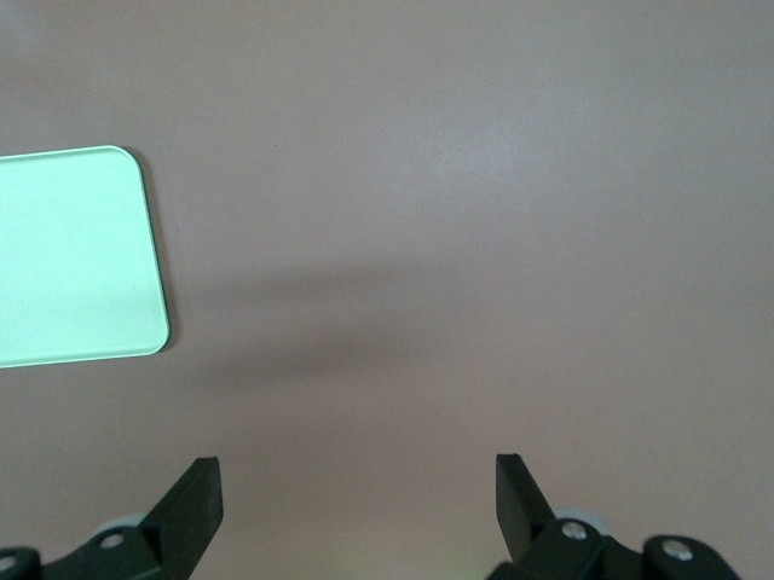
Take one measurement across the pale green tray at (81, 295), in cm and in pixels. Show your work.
Actual size: about 26.6 cm
Edges: (66, 152), (85, 359)
Size in the image = sqrt((85 - 66)^2 + (359 - 152)^2) = 208 px
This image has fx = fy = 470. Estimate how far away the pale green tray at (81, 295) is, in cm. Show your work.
Depth = focal length * actual size / size in the image = 470 * 26.6 / 208 = 60.1 cm
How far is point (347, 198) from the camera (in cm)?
57.6
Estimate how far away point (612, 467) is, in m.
0.628
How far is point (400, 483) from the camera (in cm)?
64.2
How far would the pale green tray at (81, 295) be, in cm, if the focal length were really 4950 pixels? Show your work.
Depth = focal length * actual size / size in the image = 4950 * 26.6 / 208 = 633.0 cm
